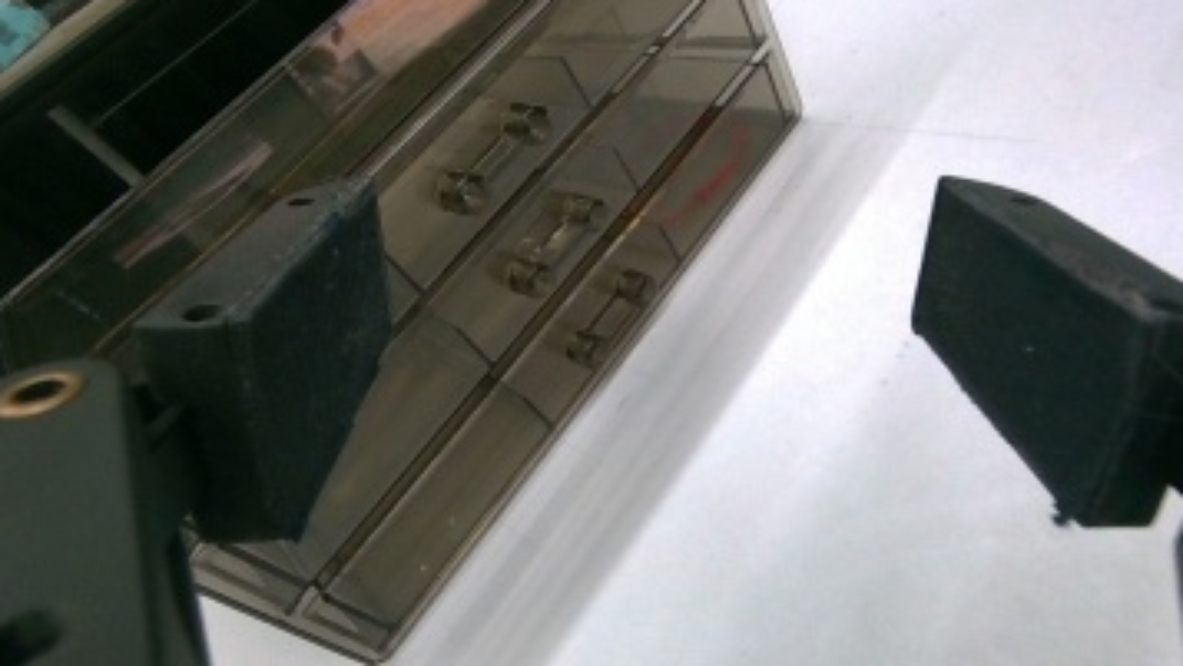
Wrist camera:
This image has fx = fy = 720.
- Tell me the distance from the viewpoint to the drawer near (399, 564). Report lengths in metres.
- The camera is 0.196m from the drawer near (399, 564).
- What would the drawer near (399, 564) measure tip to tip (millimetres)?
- About 69mm, I think.
